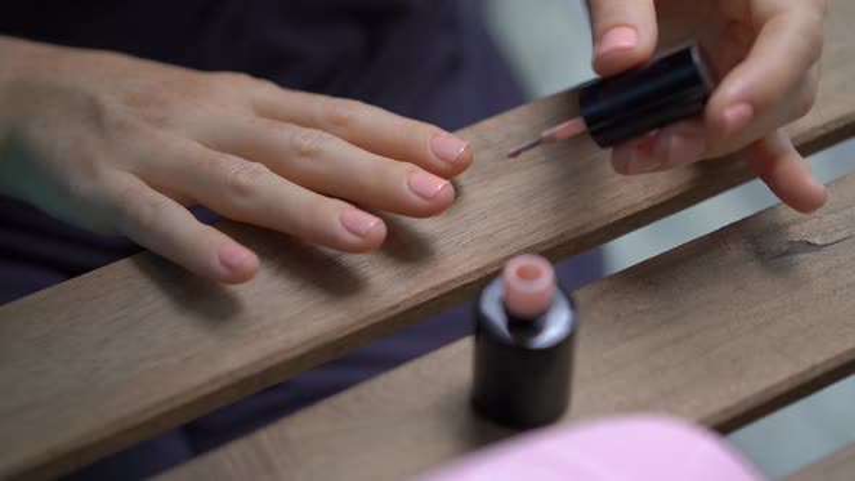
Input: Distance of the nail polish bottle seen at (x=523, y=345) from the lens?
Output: 33.9 cm
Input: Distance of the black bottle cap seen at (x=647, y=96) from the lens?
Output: 37.3 cm
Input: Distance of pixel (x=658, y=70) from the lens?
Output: 37.1 cm
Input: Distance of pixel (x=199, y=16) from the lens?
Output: 52.1 cm
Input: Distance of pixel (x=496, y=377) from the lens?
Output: 35.2 cm
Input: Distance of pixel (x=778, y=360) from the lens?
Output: 37.4 cm
